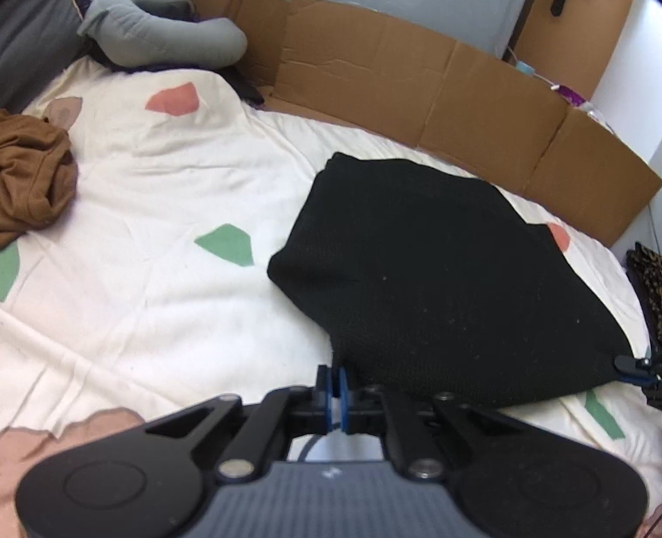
What's the distance from my viewpoint to the cardboard located at (466, 85)? I need it in centimetres. Round it. Answer in JSON. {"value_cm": 44}
How far from the camera would you say the black garment located at (444, 276) is? I need it in centimetres. Round it. Answer in JSON. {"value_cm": 24}
Roughly how far is the bed located at (159, 198) from the cardboard located at (466, 85) in the actual scene? I need it in centimetres. Round it. Answer in JSON. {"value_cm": 48}
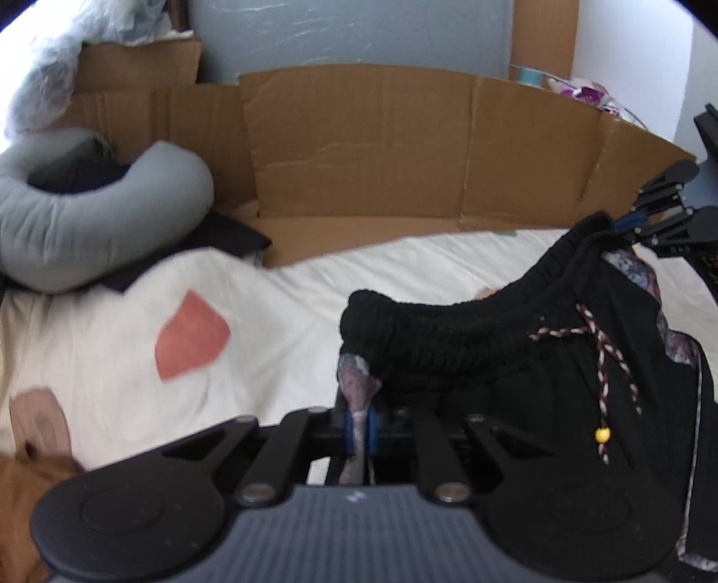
What's the distance from my viewpoint to the black garment located at (471, 341)? I need it in centimetres. Round it. Answer in JSON. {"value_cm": 18}
How far from the camera would you say the spot at pixel (413, 31) is? I need it in centimetres. Round it. Answer in JSON. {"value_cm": 31}
Roughly how far is the brown cardboard located at (404, 148) from the black garment located at (471, 341) in the actual scene? I need it in centimetres. Round it. Answer in JSON. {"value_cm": 33}
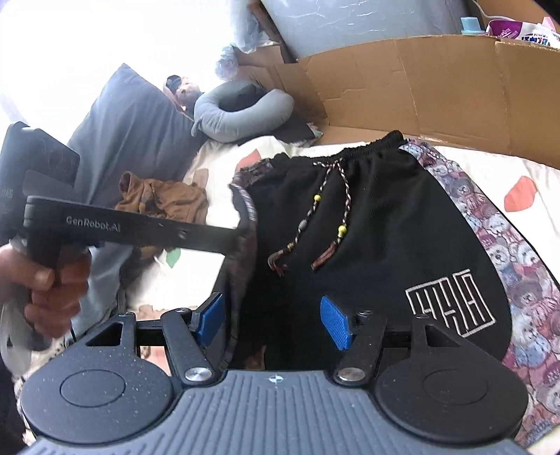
What's the distance from my viewpoint to the spot at pixel (98, 75)? I need it in centimetres. Round it. Answer in JSON. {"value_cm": 56}
How far from the camera would you say the white bed cover located at (497, 168) is? I need it in centimetres. Round it. Answer in JSON. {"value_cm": 30}
Roughly how far is the white bed cover located at (497, 168) from the spot at pixel (270, 139) in the actual scene? I need it in centimetres. Round it. Answer in JSON. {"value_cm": 50}
